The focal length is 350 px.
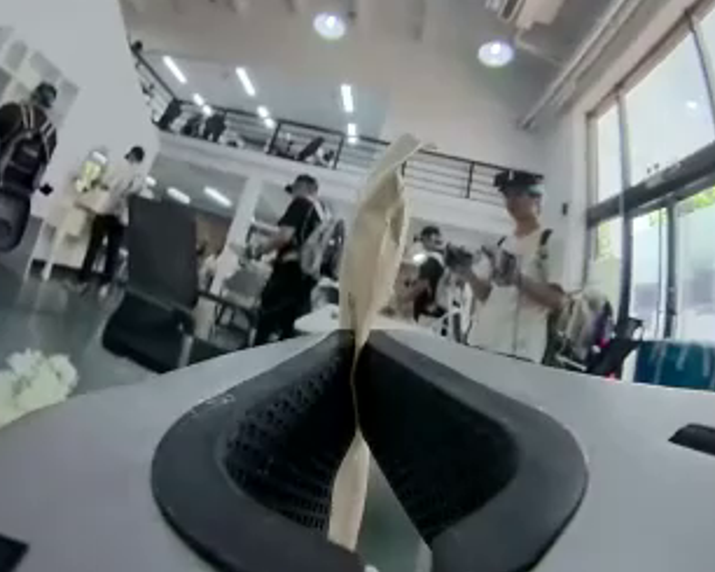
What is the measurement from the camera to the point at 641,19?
287.5 cm

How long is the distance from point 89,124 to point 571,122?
6.880 meters

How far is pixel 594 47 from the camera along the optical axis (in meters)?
3.537

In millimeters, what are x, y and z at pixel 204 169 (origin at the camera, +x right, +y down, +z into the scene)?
(-2867, -2032, 5963)

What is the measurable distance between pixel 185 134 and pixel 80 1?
4267 mm

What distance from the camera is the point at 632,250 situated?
3.918 meters

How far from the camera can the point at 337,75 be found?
580.6cm

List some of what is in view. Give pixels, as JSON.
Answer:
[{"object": "toothbrush", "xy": [384, 229]}]

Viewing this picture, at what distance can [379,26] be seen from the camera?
5508mm

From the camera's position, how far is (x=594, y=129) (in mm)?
4806

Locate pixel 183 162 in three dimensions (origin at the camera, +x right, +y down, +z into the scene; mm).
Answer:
(-3286, -2145, 5880)

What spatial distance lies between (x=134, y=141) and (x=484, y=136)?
5835 mm

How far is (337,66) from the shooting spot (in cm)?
578.2

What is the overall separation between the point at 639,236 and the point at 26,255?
6.499 metres

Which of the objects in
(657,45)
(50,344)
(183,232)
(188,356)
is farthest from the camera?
(657,45)

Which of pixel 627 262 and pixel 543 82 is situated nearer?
pixel 627 262

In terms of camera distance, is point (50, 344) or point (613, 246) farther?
point (613, 246)

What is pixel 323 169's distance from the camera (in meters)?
6.032
